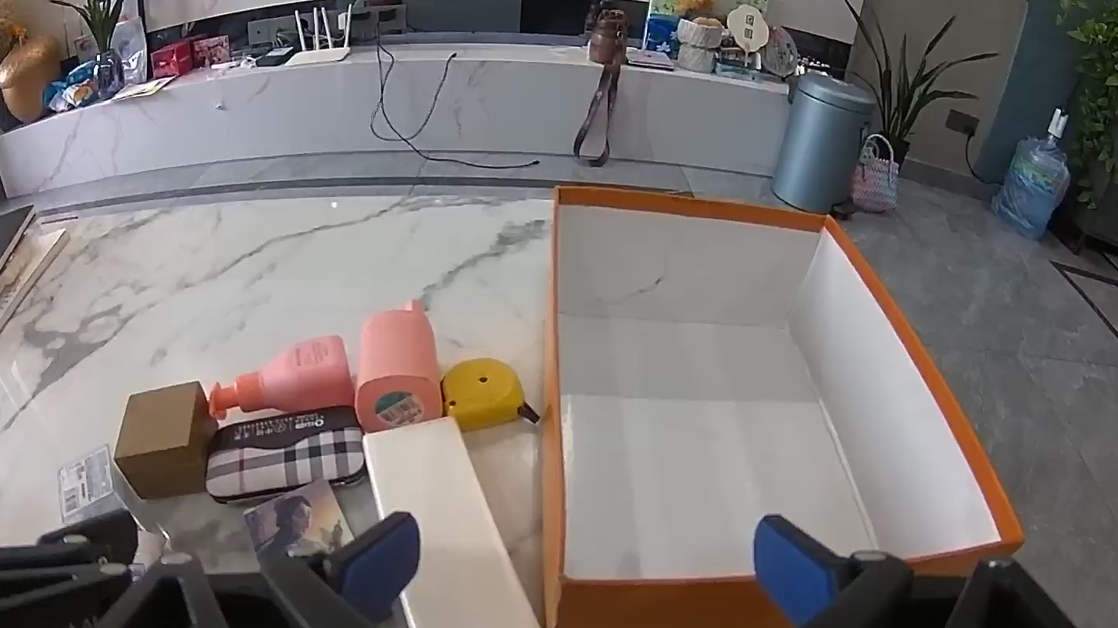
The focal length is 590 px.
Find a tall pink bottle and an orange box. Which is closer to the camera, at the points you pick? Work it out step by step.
Tall pink bottle: pixel (399, 372), depth ≈ 34.2 cm
Orange box: pixel (734, 369), depth ≈ 45.3 cm
Comparison: 34.2 < 45.3
Closer to the camera: tall pink bottle
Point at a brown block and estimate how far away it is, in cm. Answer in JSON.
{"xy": [169, 425], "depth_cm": 29.5}
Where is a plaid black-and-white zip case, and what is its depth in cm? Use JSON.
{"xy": [265, 457], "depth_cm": 31.9}
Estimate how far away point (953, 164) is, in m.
2.05
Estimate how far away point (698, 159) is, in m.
1.78
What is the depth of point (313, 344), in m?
0.37
